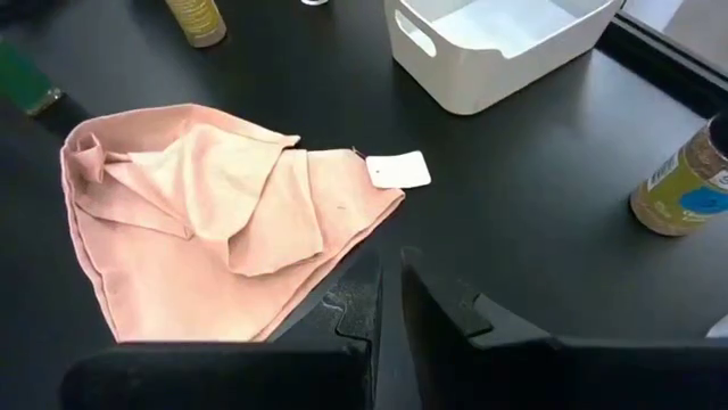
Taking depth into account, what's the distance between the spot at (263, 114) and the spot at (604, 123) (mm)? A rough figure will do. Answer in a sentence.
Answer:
The 3D distance between the spot at (263, 114) and the spot at (604, 123) comes to 309 mm.
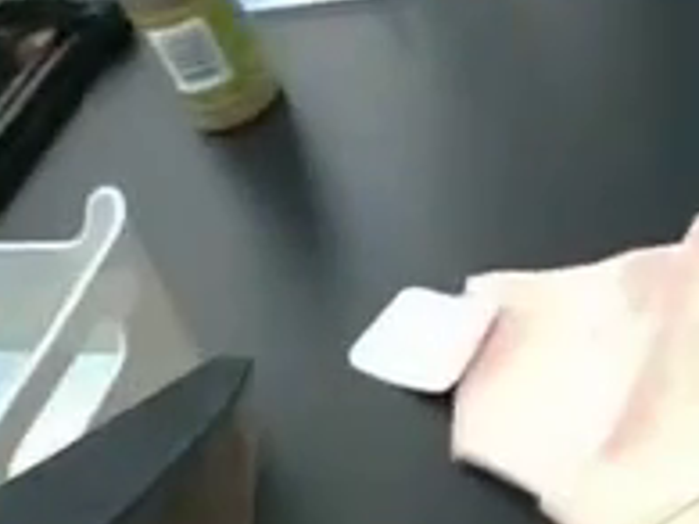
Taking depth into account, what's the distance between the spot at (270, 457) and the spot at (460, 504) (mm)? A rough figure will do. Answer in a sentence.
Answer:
The 3D distance between the spot at (270, 457) and the spot at (460, 504) comes to 70 mm.
